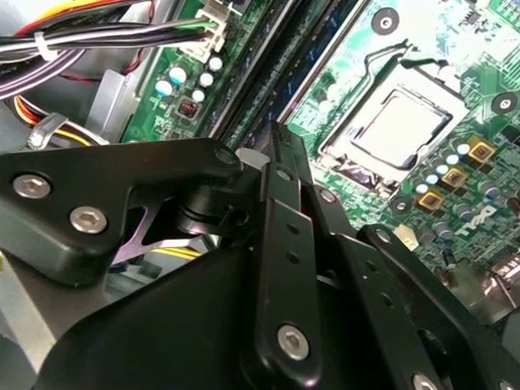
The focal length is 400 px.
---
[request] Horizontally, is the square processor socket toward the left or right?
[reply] right
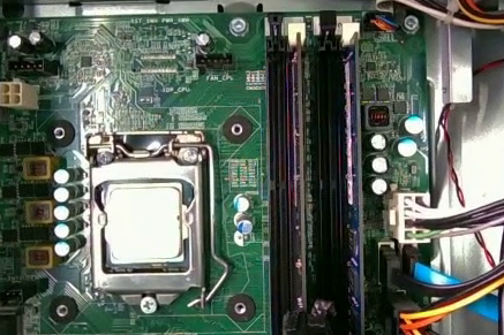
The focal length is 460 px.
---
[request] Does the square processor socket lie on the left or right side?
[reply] left
